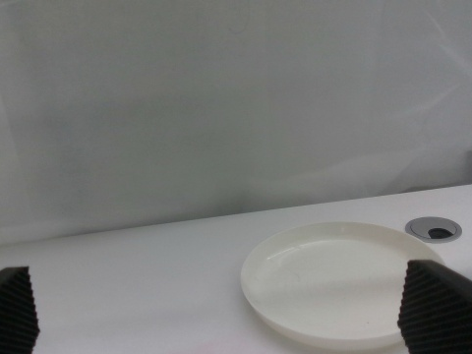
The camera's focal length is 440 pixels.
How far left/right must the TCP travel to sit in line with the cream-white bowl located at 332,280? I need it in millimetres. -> Right by 117 mm
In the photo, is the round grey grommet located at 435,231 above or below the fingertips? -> Above
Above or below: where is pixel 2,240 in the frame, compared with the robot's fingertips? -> Above
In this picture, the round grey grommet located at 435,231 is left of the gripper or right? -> Right
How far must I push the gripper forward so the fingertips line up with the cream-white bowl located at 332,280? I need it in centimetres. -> ~27.2 cm
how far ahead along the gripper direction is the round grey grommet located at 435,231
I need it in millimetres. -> ~341 mm
